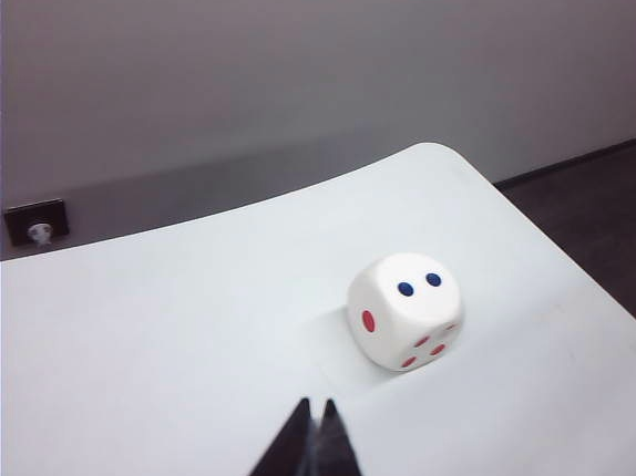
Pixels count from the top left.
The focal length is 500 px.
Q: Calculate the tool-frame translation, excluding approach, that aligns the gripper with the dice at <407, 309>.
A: Right: 4.3 cm and down: 19.3 cm.
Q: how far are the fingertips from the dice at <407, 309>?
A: 33.3 cm.
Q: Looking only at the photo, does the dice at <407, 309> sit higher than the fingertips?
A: Yes.
